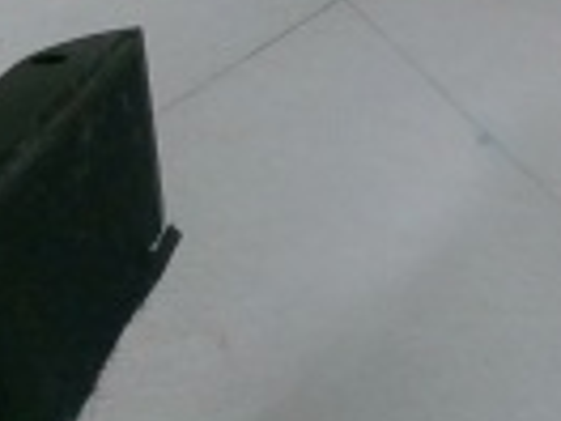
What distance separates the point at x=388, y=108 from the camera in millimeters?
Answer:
Roughly 171 millimetres.
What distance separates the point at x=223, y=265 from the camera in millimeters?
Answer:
Roughly 158 millimetres.
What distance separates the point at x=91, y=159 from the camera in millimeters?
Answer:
Roughly 93 millimetres.
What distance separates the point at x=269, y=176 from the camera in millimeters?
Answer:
Roughly 165 millimetres.
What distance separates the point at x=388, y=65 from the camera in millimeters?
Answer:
Roughly 176 millimetres.
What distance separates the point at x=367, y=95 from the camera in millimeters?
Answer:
Roughly 173 millimetres.
